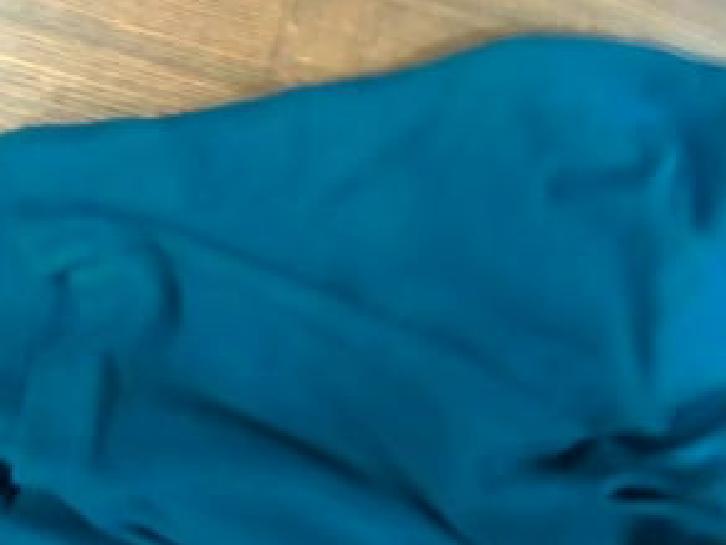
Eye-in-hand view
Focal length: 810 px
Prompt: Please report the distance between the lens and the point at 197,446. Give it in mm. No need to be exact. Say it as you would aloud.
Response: three hundred twenty-eight millimetres

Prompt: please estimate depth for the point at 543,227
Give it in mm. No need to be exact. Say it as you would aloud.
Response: three hundred seventy-three millimetres

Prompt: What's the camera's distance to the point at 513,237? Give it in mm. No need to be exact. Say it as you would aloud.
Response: three hundred seventy millimetres

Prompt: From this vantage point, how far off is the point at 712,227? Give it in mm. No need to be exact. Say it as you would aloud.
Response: three hundred eighty-three millimetres

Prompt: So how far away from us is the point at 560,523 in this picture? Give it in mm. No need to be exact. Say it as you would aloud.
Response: three hundred ninety-six millimetres

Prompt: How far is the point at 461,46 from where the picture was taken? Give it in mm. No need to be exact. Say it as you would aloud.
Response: three hundred forty-nine millimetres

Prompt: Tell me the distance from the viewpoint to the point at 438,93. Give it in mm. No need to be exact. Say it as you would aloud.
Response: three hundred forty-four millimetres

